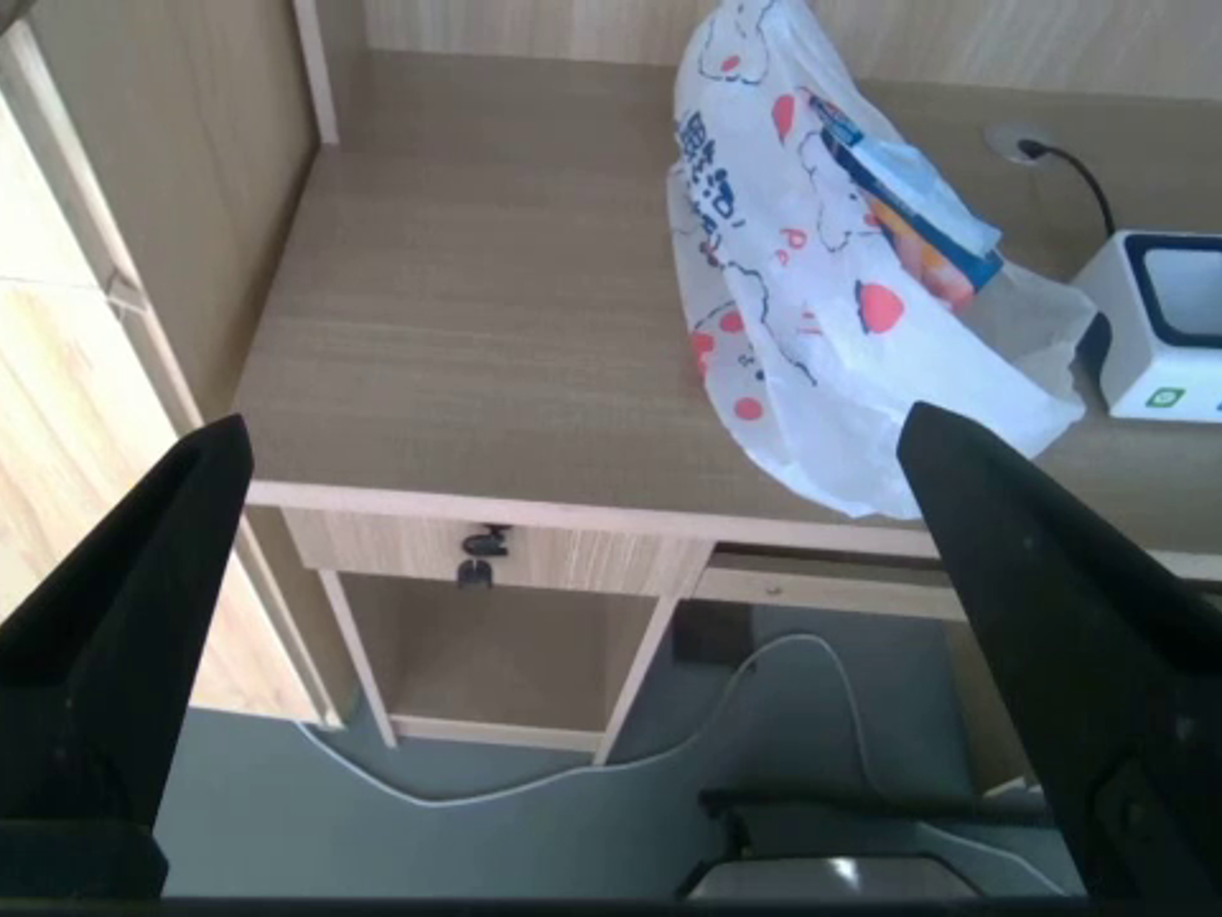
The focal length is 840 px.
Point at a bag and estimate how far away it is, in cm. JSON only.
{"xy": [787, 304], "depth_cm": 49.1}
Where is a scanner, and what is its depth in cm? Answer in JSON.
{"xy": [1200, 322], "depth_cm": 52.0}
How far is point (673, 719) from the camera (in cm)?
113.8
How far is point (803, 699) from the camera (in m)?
1.156
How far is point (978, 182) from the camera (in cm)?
68.1
